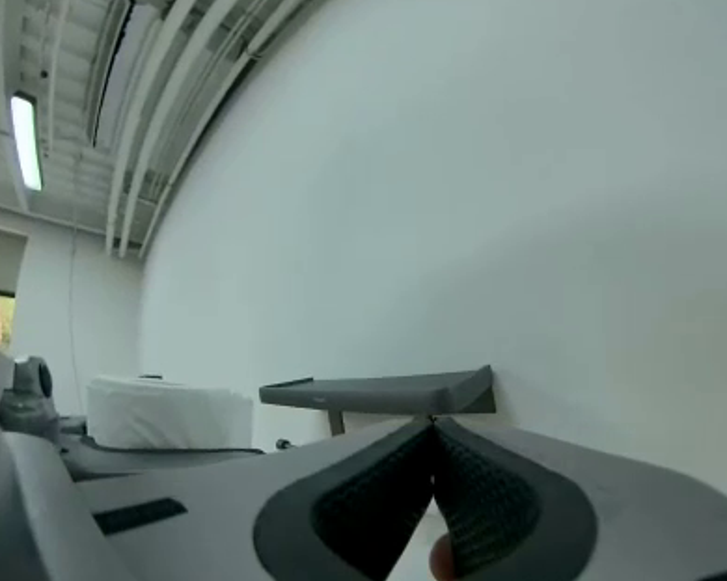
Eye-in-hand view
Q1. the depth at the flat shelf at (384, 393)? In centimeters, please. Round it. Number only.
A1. 23

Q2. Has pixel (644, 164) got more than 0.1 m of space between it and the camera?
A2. Yes.

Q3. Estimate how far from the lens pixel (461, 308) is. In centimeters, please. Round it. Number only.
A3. 30

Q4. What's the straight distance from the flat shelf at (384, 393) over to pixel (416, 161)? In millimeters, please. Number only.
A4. 318

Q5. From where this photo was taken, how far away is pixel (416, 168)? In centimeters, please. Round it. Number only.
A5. 38

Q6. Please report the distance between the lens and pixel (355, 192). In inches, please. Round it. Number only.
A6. 18

